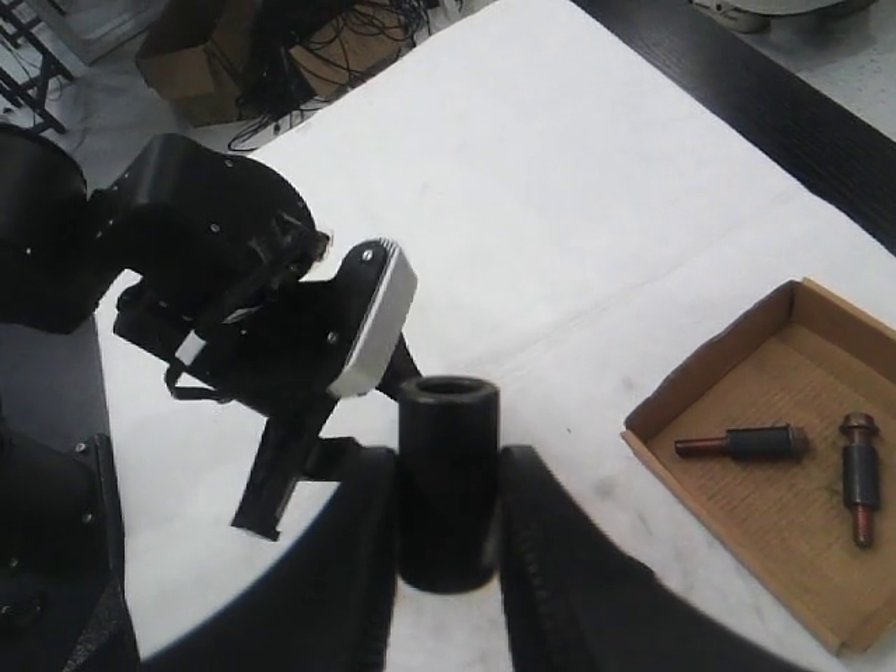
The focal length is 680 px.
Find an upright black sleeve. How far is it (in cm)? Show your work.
Position in the image: (448, 434)
Opposite edges: (448, 375), (448, 592)
Apparent span = 592 - 375 = 217 px
Actual span ≈ 3.5 cm
Depth = focal length * actual span / apparent span = 680 * 3.5 / 217 = 11.0 cm
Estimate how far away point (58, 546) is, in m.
0.566
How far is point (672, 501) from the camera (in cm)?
43.0
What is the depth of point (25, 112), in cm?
252.1
